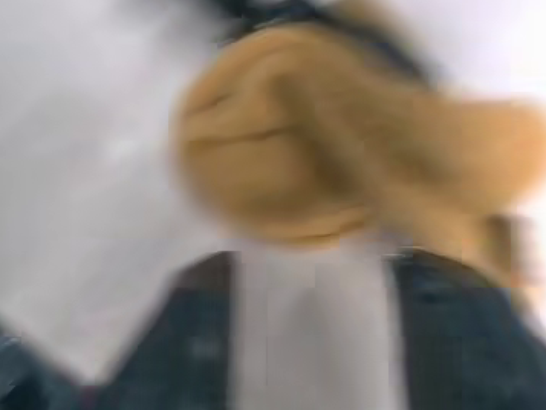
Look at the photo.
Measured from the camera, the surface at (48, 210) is 17.8 centimeters away.
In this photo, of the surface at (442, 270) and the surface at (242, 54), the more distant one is the surface at (242, 54).
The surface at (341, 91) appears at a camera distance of 13.3 centimeters.
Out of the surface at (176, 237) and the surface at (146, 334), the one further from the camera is the surface at (176, 237).
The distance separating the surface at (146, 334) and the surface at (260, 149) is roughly 8.1 centimeters.
